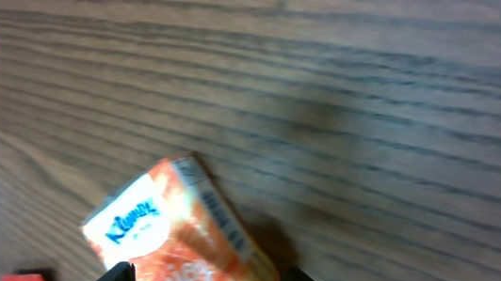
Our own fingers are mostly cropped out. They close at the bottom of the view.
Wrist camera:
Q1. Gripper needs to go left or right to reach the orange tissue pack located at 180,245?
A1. It's left for the orange tissue pack located at 180,245.

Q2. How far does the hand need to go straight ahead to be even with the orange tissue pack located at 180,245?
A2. 2 cm or so.

